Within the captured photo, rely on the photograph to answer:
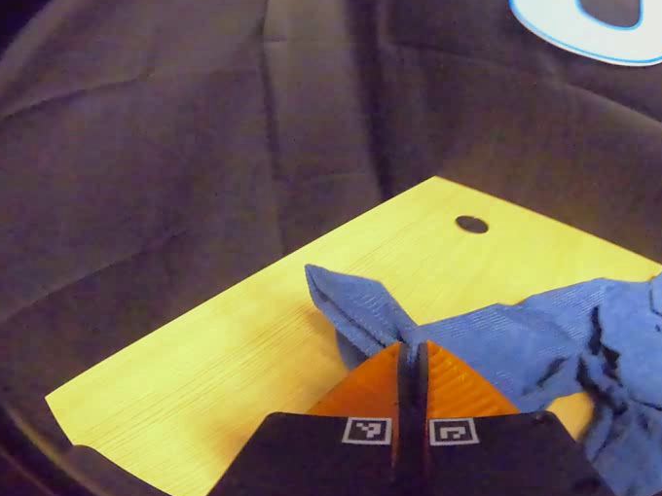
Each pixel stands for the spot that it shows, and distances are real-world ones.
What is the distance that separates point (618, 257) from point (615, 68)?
1.161 ft

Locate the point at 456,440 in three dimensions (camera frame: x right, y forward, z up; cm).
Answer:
(2.8, 6.2, -5.8)

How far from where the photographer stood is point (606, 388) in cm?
15.2

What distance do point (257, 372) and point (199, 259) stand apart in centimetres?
47.9

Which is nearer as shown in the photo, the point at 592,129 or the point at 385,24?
the point at 592,129

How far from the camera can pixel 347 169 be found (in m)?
0.662

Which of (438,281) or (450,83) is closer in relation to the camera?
(438,281)

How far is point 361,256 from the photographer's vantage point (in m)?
0.355

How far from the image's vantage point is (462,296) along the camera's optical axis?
29.3cm

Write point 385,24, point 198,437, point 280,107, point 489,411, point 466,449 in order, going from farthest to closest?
point 280,107 > point 385,24 > point 198,437 > point 489,411 > point 466,449

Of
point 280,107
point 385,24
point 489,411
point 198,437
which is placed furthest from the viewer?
point 280,107

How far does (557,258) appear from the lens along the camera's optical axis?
1.116 feet

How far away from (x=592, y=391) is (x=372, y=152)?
24.38 inches

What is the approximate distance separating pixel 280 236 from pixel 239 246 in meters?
0.099

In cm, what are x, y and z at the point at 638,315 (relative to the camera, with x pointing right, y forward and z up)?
(32.9, 20.8, -9.4)

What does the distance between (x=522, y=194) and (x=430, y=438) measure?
1.763 feet

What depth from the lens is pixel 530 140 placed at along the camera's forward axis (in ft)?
1.303

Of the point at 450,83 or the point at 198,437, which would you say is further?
the point at 450,83

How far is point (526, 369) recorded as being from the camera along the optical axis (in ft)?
0.628

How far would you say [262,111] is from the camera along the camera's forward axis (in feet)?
1.778

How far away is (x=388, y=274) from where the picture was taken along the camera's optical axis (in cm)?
32.5

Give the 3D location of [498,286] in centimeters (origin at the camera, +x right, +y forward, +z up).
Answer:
(18.2, 30.2, -5.0)

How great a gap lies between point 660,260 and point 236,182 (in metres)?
0.832
